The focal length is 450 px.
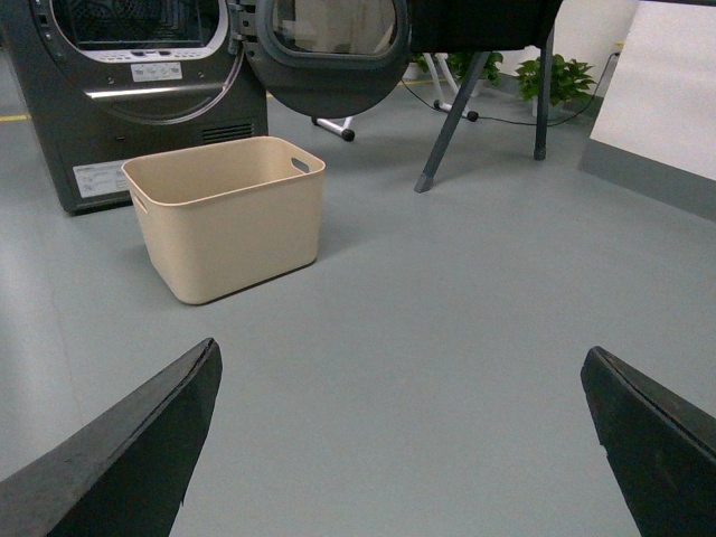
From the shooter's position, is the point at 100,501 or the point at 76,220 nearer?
the point at 100,501

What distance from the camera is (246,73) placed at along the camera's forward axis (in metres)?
1.247

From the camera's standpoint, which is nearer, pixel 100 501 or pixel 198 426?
pixel 100 501

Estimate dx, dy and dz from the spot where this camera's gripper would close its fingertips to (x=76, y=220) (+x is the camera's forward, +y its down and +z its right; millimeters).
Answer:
(1111, -167, -779)

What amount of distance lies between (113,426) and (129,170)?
3.389 feet

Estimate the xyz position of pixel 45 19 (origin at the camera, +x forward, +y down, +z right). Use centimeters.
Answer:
(99.6, -57.4, -70.2)

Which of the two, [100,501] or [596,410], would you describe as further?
[596,410]

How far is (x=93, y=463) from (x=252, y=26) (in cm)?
129.8

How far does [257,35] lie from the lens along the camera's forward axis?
1127 millimetres

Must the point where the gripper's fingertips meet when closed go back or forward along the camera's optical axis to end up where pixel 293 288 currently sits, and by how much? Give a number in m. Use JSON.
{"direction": "forward", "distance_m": 0.920}

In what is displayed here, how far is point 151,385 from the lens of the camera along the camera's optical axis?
0.264 ft

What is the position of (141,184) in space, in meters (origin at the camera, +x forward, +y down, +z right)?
(0.988, -0.203, -0.480)

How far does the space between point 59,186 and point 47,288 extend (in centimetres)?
34.3

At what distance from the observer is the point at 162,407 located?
75 mm

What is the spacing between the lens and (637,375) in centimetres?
8.7

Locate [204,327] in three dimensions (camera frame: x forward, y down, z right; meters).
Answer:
(0.888, 0.104, -0.305)

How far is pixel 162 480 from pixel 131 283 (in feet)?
3.317

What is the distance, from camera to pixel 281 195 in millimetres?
933

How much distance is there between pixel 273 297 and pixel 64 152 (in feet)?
2.188

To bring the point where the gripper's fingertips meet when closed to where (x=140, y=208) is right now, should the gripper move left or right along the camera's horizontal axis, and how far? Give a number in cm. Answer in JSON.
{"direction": "left", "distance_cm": 44.7}

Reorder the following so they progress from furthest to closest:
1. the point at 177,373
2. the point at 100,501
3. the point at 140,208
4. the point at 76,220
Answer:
the point at 76,220 > the point at 140,208 > the point at 177,373 > the point at 100,501

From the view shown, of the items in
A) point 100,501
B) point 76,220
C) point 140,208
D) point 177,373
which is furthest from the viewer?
point 76,220

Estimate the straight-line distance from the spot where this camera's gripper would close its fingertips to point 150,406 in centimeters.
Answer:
5.3

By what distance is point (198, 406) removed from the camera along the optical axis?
0.088 metres

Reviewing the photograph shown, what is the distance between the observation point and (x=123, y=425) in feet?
0.230

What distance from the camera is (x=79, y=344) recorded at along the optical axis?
81.6 centimetres
